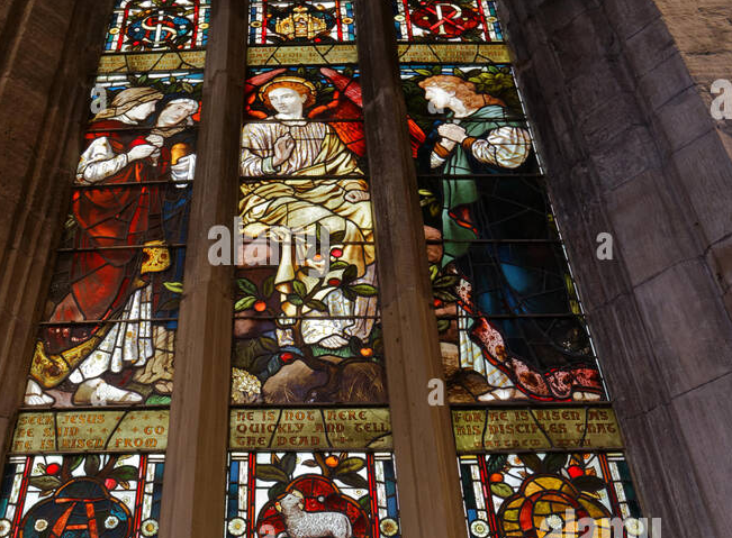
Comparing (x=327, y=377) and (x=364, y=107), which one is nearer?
(x=327, y=377)

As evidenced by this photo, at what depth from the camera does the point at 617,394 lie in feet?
12.7

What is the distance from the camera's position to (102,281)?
422cm

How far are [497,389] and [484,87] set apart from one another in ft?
6.67

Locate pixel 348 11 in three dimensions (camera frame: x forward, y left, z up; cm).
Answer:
(578, 11, 152)

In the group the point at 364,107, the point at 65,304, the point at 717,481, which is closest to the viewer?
the point at 717,481

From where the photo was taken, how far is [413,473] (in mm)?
3440

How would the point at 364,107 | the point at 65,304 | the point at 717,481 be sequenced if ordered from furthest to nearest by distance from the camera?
the point at 364,107 → the point at 65,304 → the point at 717,481

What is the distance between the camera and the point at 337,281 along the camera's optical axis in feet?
13.9

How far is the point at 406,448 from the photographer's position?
11.6ft

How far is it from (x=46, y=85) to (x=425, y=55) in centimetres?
206

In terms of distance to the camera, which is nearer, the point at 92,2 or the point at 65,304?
the point at 65,304

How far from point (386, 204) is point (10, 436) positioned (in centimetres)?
192

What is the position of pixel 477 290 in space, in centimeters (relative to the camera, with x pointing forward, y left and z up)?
(426, -48, -9)

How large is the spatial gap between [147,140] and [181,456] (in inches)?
80.4

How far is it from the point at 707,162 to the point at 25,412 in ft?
9.32

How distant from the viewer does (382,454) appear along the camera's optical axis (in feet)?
11.8

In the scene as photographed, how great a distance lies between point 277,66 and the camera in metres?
5.31

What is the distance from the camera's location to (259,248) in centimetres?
431

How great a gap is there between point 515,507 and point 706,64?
6.81ft

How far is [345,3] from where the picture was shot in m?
5.84

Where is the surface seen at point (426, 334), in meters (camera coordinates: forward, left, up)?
(3.81, -0.23, -0.26)

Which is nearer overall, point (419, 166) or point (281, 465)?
point (281, 465)
